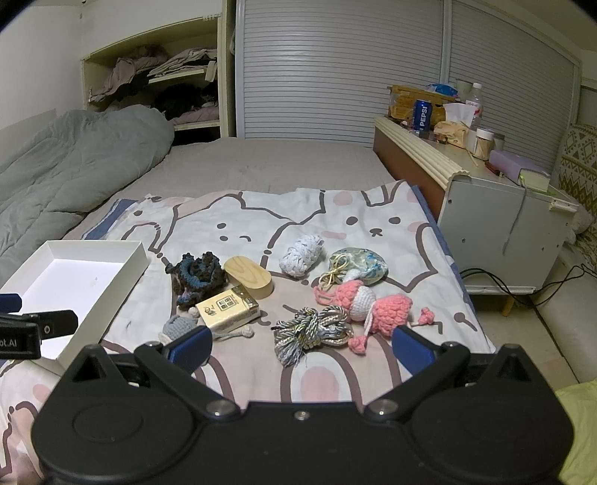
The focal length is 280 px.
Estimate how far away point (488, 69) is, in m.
0.821
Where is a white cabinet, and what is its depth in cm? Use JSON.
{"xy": [500, 231], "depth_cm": 46.2}
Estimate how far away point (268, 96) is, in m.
1.030
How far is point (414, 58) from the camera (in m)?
0.875
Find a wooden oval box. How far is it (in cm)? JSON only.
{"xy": [247, 276], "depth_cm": 39.5}
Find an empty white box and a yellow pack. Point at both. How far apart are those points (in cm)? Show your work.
Empty white box: at (139, 261), depth ≈ 41.2 cm
Yellow pack: at (227, 309), depth ≈ 33.3 cm
Gap across the image ≈ 19.3 cm
Depth gap = 41.2 − 33.3 = 7.9 cm
Straight-line distance = √(gap across the image² + depth gap²) = √(19.3² + 7.9²) = 20.9 cm
